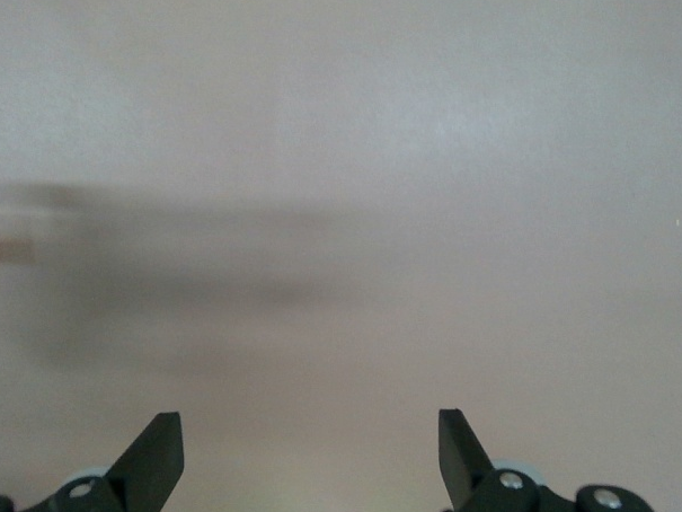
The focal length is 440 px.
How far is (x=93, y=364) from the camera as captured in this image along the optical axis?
2.059 feet

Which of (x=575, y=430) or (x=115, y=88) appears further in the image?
(x=575, y=430)

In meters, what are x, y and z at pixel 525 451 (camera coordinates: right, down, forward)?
(0.259, 0.275, 0.607)

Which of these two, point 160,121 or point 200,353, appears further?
point 200,353

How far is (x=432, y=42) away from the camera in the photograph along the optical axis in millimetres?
502

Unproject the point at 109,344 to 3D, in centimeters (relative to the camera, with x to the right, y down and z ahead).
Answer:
(-33.0, 12.7, 61.9)

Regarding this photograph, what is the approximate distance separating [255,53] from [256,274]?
0.27 metres

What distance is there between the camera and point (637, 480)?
60.5 centimetres

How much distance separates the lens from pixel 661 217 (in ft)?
1.72

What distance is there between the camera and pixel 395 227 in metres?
0.55

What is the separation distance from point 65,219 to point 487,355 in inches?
23.47

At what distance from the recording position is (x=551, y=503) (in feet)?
0.34

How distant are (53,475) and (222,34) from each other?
0.70 meters

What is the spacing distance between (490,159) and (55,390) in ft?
2.27

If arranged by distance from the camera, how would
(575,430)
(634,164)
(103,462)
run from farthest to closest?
1. (103,462)
2. (575,430)
3. (634,164)

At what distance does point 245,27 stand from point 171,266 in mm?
316

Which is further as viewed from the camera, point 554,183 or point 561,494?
point 561,494

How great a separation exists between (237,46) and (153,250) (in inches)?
11.11

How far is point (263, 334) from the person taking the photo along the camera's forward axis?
598 millimetres

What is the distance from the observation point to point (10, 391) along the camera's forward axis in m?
0.65

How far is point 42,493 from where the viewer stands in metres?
0.68

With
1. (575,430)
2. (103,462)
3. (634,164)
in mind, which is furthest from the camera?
(103,462)

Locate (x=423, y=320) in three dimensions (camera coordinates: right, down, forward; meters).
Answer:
(0.109, 0.086, 0.578)
